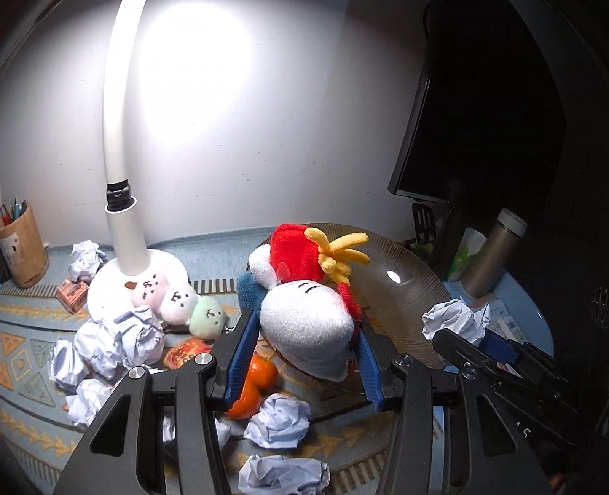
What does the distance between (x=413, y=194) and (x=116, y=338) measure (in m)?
0.40

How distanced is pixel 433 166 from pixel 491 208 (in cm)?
20.9

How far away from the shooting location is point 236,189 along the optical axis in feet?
1.10

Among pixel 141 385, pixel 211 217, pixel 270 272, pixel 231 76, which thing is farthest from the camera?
pixel 211 217

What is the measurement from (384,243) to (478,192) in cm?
21.1

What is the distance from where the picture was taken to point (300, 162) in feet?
1.11

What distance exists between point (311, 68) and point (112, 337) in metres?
0.41

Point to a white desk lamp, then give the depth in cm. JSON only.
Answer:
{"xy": [125, 213], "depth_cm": 21.8}

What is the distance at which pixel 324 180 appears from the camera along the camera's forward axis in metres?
0.37

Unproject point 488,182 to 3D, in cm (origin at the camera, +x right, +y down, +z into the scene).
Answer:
(33.8, -13.0, 30.9)

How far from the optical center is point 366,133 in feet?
1.11

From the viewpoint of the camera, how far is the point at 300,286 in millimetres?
109

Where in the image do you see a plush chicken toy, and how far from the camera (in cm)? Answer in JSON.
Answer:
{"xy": [305, 316], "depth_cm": 9.5}

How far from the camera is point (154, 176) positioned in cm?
27.4

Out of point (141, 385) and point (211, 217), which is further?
point (211, 217)

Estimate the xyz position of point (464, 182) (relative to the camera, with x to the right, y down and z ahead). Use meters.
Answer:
(0.268, -0.119, 0.307)

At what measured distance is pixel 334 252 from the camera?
11.8cm

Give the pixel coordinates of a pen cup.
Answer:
(23, 251)

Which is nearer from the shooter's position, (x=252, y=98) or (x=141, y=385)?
(x=141, y=385)

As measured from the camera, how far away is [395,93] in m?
0.30

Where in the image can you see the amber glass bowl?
[411,289]
